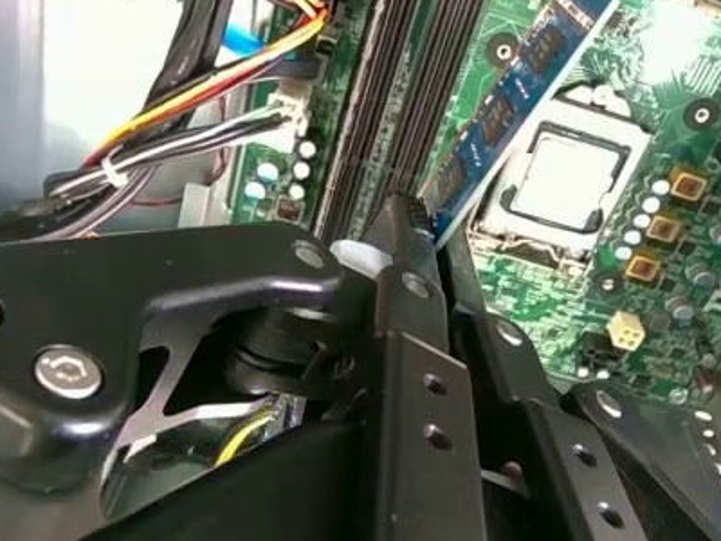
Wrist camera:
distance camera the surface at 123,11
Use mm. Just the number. 271
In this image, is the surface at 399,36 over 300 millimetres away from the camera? nope
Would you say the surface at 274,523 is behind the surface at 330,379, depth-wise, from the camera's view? nope
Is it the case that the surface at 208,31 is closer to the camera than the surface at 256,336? nope
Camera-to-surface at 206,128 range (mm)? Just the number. 224
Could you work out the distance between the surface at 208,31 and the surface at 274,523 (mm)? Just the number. 170
